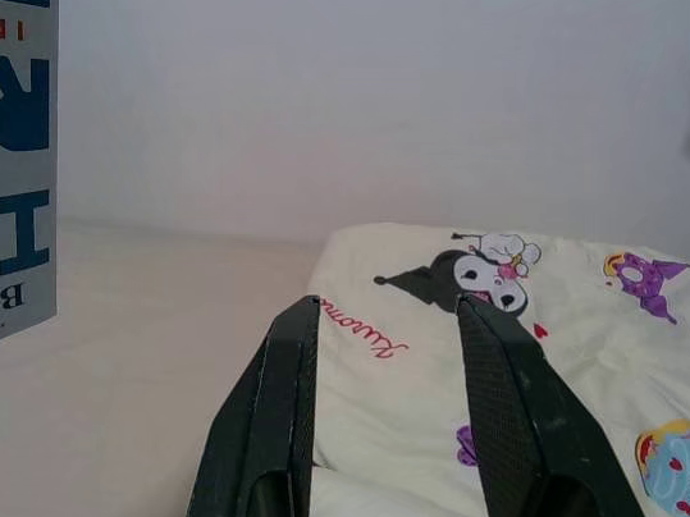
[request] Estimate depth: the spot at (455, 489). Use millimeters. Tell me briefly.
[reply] The range from the camera to the spot at (455, 489) is 468 millimeters.
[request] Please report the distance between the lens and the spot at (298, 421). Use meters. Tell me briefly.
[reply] From the viewpoint of this photo, the spot at (298, 421) is 0.076 meters away.
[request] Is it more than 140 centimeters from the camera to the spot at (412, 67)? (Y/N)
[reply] N
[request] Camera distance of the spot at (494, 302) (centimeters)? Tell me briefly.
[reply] The spot at (494, 302) appears at a camera distance of 71.0 centimeters.
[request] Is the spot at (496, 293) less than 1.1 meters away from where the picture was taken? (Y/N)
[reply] Y
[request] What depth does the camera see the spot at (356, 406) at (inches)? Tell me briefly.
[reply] The spot at (356, 406) has a depth from the camera of 22.0 inches.
